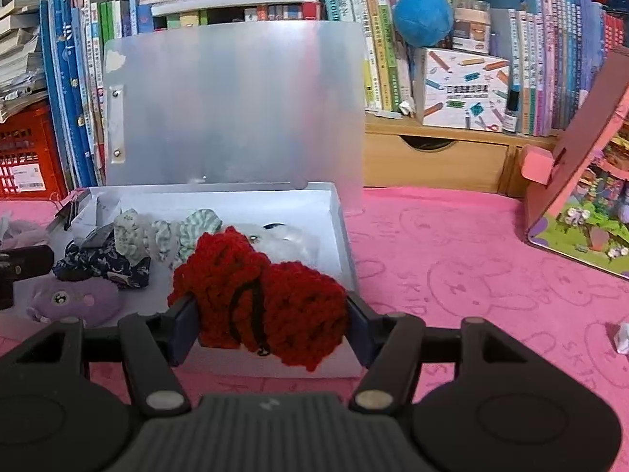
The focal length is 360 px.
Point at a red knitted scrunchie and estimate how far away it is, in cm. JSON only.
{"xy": [284, 309], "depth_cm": 12.5}
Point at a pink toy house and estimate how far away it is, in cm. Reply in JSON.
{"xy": [572, 180], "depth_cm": 27.1}
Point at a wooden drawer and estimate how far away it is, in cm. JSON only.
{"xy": [455, 164], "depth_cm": 41.0}
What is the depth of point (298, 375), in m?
0.21
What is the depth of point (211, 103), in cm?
39.8
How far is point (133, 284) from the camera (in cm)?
28.0
